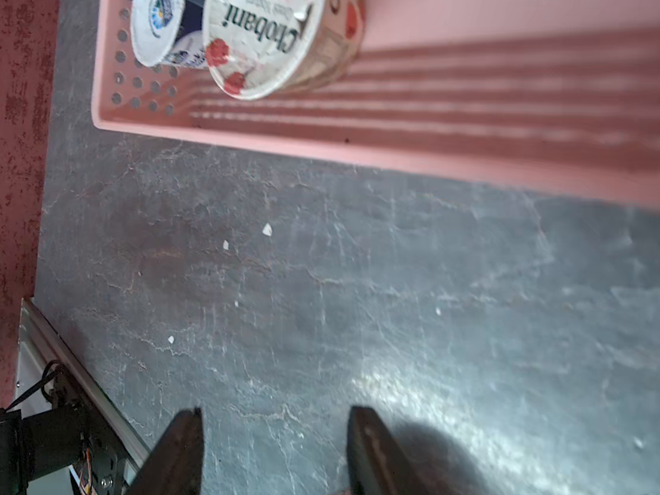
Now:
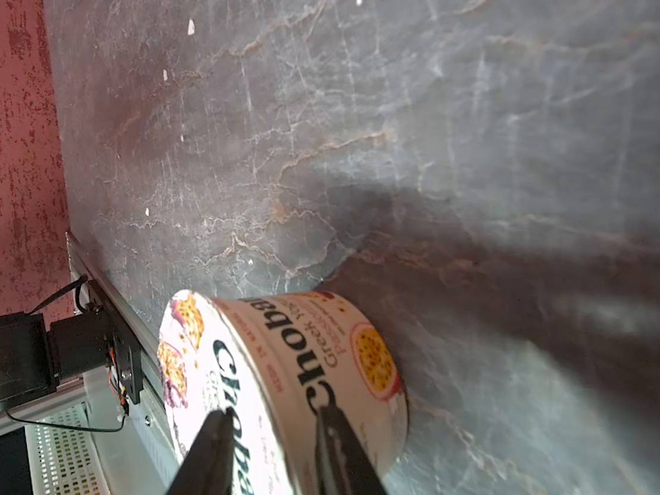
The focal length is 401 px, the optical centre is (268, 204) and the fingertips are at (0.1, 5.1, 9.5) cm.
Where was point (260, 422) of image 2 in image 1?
out of view
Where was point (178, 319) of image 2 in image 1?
out of view
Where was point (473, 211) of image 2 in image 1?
[508, 481]
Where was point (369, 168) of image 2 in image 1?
[432, 419]
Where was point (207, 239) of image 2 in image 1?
[251, 396]
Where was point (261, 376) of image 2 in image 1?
out of view
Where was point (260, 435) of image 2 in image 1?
out of view
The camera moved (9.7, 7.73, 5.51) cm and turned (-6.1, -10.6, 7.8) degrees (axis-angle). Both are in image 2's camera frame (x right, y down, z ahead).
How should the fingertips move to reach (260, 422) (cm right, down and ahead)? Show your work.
Same point in image 1: out of view, so can't triangulate
Estimated depth ≈ 10.8 cm
Right of the camera ≈ -0.2 cm
Down from the camera ≈ 5.5 cm
Offset = (right, down, depth) − fingertips = (-0.2, 5.5, 10.8) − (0.1, 5.1, 9.5) = (-0.3, 0.4, 1.3) cm
If I closed now, would that point be between the fingertips? maybe
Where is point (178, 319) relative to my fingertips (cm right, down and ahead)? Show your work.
Same point in image 1: out of view, so can't triangulate
Estimated depth ≈ 15.2 cm
Right of the camera ≈ -3.4 cm
Down from the camera ≈ 4.1 cm
Offset = (right, down, depth) − fingertips = (-3.4, 4.1, 15.2) − (0.1, 5.1, 9.5) = (-3.5, -1.0, 5.7) cm
If I closed now, would that point be between the fingertips? no
